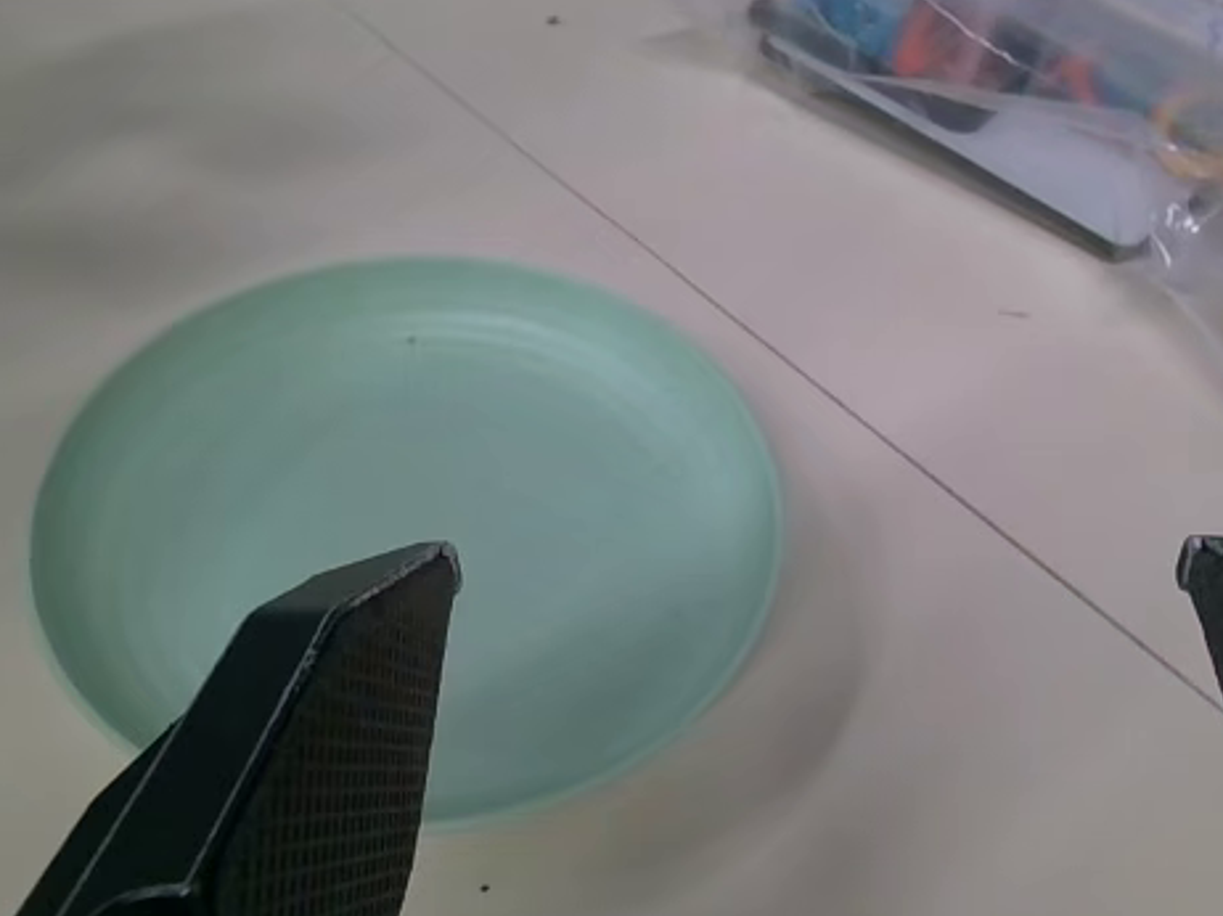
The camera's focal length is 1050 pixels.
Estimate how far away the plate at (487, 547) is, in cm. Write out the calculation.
Real size ≈ 18.8 cm
Edge pixels: (65, 439), (765, 618)
Apparent size = sqrt((765 - 65)^2 + (618 - 439)^2) = 723 px
Distance from the camera = focal length * real size / apparent size = 1050 * 18.8 / 723 = 27.3 cm
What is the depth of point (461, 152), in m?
0.427
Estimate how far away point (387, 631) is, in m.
0.083
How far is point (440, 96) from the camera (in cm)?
45.0
